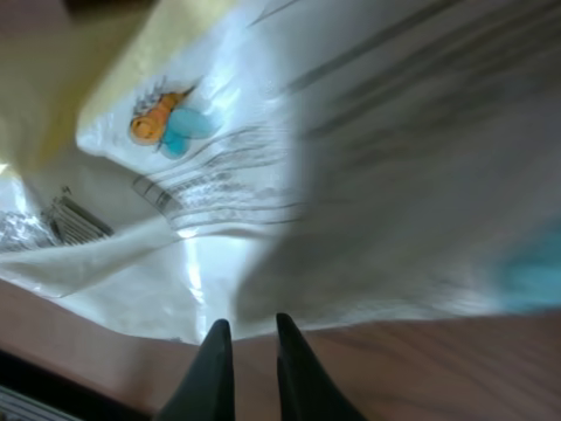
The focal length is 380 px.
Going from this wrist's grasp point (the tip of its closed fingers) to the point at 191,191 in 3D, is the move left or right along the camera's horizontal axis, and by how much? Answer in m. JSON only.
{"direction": "left", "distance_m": 0.024}

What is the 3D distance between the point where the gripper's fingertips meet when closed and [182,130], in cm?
7.3

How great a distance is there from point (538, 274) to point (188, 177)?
0.434 feet

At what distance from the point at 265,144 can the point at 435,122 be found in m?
0.05

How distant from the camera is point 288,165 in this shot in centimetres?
13.4

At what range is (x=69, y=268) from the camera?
0.584 ft

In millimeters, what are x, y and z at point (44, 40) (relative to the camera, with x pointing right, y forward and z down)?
(-77, 115, -56)

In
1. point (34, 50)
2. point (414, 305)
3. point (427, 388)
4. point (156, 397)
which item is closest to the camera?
point (34, 50)

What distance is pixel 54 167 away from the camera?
14.7 centimetres

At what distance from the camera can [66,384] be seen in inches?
11.15

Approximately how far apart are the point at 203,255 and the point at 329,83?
8.9cm

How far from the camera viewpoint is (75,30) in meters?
0.11

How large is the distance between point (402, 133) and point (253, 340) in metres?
0.14

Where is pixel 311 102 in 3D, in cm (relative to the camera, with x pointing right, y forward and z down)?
(0.9, 11.8, -3.3)

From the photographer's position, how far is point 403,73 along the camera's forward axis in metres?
0.11

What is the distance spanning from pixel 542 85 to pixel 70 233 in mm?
180

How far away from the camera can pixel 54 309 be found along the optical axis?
0.22 metres

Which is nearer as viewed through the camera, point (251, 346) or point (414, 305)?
point (414, 305)

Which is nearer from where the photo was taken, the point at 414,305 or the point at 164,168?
the point at 164,168

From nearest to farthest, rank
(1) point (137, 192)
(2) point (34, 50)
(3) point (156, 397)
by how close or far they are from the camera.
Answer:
(2) point (34, 50) < (1) point (137, 192) < (3) point (156, 397)

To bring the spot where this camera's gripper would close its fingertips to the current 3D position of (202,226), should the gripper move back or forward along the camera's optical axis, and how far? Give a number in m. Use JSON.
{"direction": "forward", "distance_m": 0.058}

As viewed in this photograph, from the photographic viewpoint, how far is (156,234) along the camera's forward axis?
0.16 metres

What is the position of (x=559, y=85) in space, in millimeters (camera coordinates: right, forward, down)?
(73, 107, -33)

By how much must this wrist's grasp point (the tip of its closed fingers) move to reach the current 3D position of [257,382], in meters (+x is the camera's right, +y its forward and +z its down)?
(-0.004, 0.137, 0.071)

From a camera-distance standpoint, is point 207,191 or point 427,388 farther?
point 427,388

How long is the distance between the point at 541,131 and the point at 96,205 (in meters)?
0.16

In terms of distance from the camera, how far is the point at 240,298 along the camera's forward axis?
17.7 centimetres
